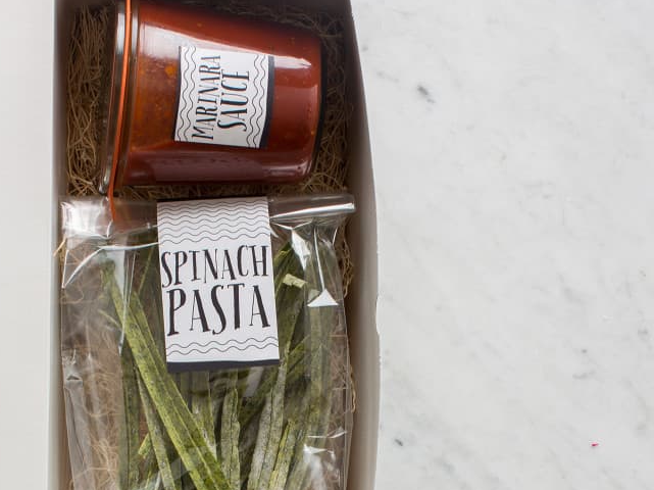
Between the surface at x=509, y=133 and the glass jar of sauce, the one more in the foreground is the glass jar of sauce.
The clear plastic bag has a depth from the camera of 59.6 centimeters.
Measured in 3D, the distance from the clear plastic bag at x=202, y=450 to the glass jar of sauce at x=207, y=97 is 17.6 centimeters.
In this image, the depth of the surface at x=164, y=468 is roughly 59.6 centimeters.
